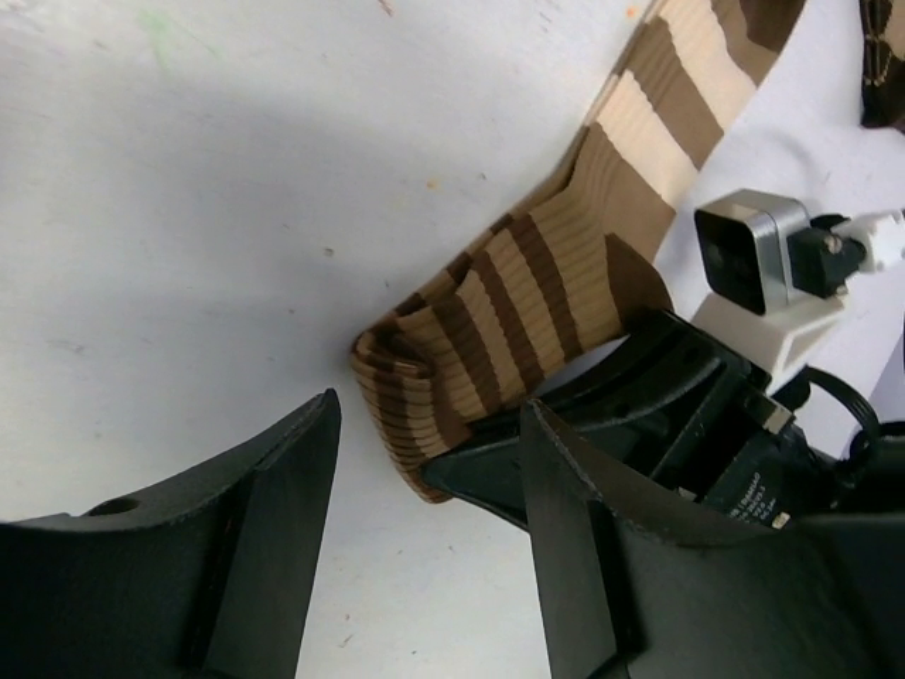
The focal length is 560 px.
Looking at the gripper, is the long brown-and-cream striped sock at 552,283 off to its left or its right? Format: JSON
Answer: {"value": "right"}
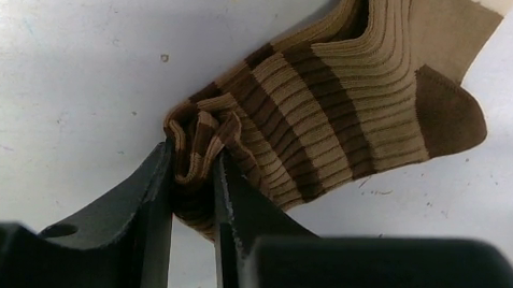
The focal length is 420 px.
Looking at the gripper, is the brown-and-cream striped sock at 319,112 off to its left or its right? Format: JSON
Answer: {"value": "right"}
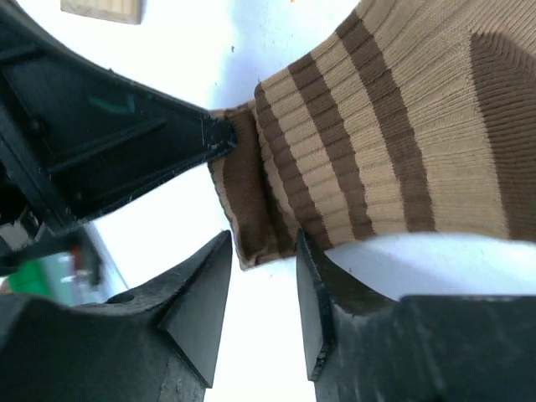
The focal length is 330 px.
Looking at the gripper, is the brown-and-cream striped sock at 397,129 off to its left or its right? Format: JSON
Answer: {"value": "right"}
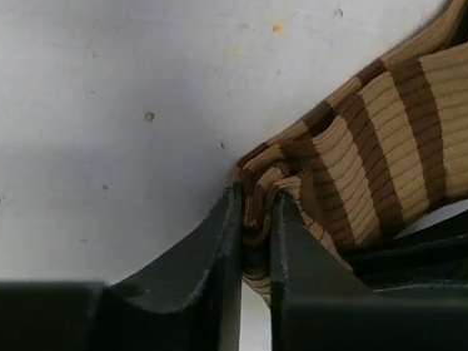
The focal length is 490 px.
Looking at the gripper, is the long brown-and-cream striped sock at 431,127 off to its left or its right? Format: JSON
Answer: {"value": "right"}
